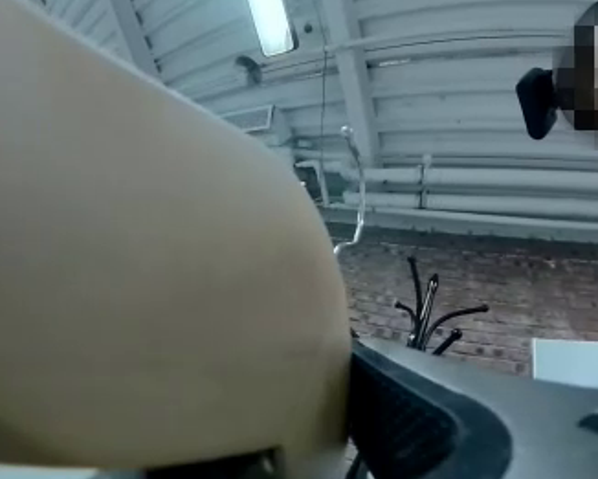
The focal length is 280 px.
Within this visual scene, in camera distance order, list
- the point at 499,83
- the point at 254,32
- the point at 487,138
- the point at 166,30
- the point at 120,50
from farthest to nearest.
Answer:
the point at 120,50, the point at 166,30, the point at 254,32, the point at 487,138, the point at 499,83

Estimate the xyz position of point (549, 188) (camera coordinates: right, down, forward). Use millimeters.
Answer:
(1320, -236, 1117)

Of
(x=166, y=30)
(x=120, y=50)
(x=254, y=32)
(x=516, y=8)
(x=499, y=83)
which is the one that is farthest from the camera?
(x=120, y=50)

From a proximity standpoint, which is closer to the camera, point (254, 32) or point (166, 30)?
point (254, 32)

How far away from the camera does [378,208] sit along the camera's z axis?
1690 millimetres

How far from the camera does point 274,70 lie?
5.934ft

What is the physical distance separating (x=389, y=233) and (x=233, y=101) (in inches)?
66.53

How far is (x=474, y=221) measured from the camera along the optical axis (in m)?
1.39

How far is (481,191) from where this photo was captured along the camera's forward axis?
1.39 m

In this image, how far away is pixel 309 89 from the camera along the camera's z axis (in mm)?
1793

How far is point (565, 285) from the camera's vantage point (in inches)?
42.09

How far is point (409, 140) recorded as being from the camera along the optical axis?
1.72 meters

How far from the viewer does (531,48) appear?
0.97m

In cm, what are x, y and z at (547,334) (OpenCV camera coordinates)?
(110.4, 47.2, 96.3)

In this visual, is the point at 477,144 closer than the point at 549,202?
No

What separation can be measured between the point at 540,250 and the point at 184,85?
3.10m

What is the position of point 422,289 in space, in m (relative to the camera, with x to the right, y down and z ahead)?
(0.656, 0.277, 1.400)

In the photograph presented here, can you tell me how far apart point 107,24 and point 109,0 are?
16.58 inches

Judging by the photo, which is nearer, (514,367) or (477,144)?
(514,367)

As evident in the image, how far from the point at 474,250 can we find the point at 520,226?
33.6 centimetres

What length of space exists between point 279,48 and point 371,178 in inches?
35.79

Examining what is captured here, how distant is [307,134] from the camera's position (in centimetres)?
207.9

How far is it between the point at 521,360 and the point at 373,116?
159.9cm
